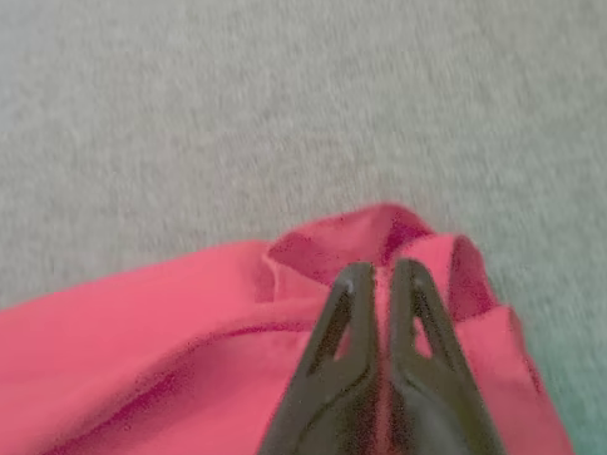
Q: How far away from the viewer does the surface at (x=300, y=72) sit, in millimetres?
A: 198 mm.
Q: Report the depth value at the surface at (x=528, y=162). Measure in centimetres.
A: 16.1 cm.
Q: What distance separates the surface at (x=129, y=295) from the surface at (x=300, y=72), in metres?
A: 0.085 m.
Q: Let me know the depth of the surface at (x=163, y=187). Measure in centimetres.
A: 19.6 cm.
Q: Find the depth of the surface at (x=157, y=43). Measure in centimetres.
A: 22.7 cm.
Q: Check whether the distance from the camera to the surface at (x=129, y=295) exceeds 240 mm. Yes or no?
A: No.
